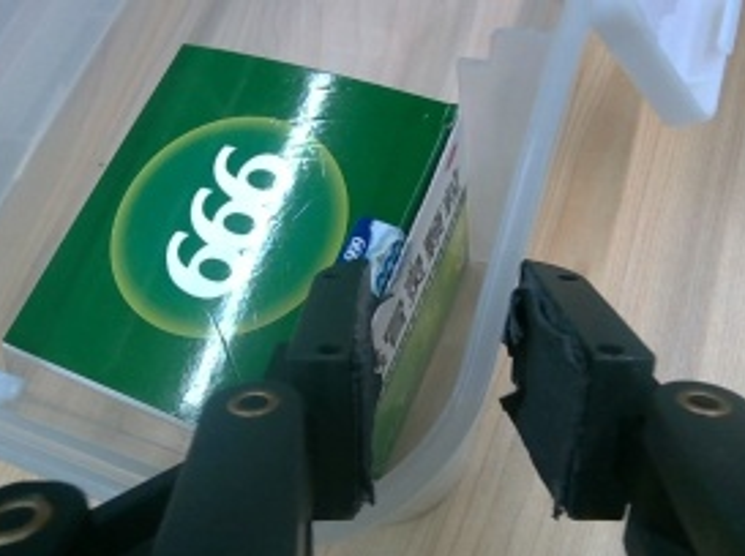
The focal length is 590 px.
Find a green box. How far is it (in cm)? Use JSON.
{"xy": [276, 151], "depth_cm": 12.9}
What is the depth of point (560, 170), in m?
0.211
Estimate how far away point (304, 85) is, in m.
0.135
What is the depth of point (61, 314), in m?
0.124
